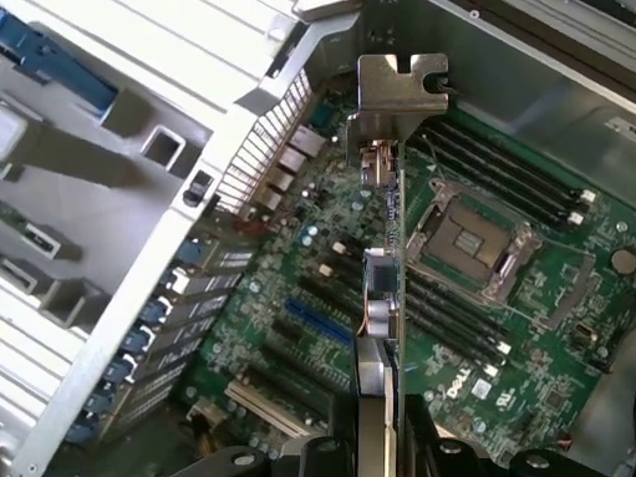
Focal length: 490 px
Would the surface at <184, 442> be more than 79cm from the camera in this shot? No.
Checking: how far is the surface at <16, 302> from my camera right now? 45.3cm.
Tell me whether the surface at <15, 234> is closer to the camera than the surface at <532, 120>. No.
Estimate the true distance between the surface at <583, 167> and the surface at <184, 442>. 36.3cm.
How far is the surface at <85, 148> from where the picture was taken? 37.8cm.
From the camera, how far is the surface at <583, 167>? 35.9cm.
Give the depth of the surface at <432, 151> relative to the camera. 39.5cm.
